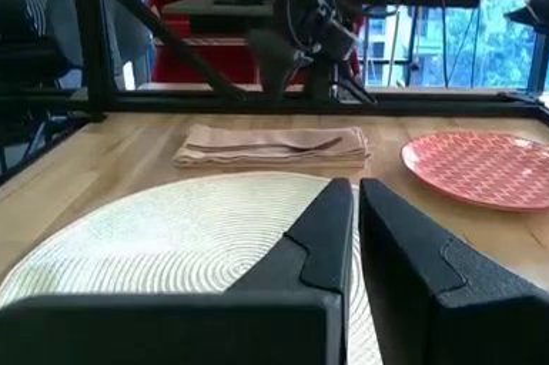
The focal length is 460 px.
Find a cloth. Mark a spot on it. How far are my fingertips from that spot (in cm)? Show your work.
Where the fingertips would meet: at (360, 199), depth ≈ 10.9 cm
Cloth: at (217, 147), depth ≈ 60.0 cm
Ahead = object depth - fingertip depth = 60.0 - 10.9 = 49.1 cm
Right of the fingertips ≈ -13.8 cm
Down from the fingertips ≈ 1.7 cm
Distance = √(ahead² + right² + down²) = √(49.1² + (-13.8)² + 1.7²) = 51.0 cm
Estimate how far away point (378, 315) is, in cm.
8.6
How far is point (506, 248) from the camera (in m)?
0.413
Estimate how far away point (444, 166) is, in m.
0.572
